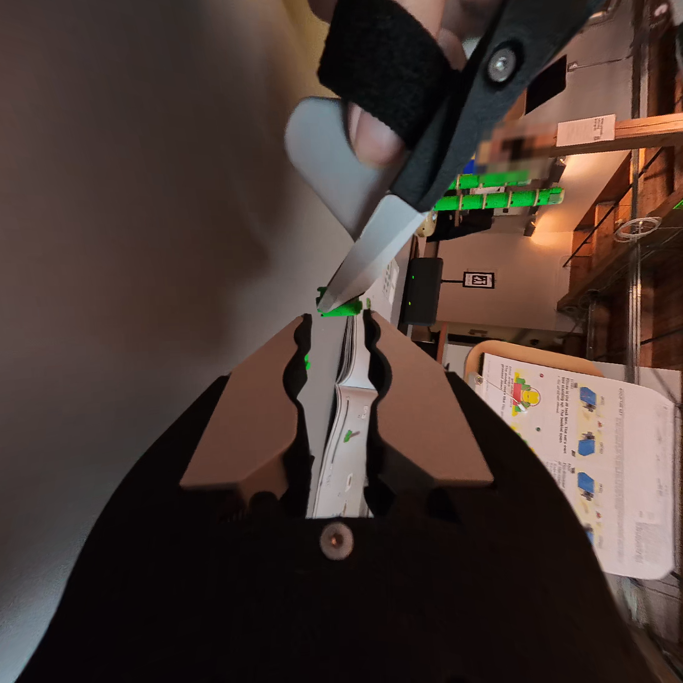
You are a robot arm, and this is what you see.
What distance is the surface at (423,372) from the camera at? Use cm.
10 cm

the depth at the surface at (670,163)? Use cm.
403 cm

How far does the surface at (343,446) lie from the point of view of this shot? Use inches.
12 in

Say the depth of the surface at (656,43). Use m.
4.24 m

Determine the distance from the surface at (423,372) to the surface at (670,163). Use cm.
655 cm

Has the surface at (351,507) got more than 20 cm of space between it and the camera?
Yes

